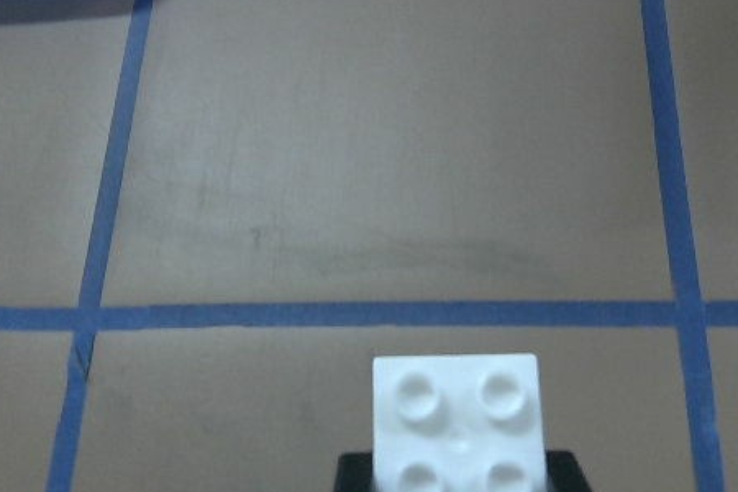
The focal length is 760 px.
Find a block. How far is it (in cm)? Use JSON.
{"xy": [460, 458], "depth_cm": 14.1}
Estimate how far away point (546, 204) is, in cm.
30.7
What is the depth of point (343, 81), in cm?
34.2
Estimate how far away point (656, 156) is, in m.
0.307
